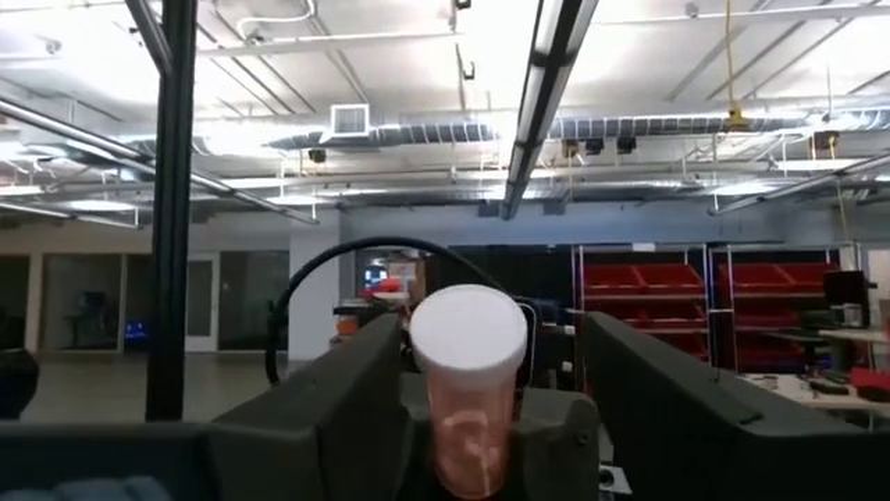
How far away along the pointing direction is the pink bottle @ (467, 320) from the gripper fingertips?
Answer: 0.8 cm
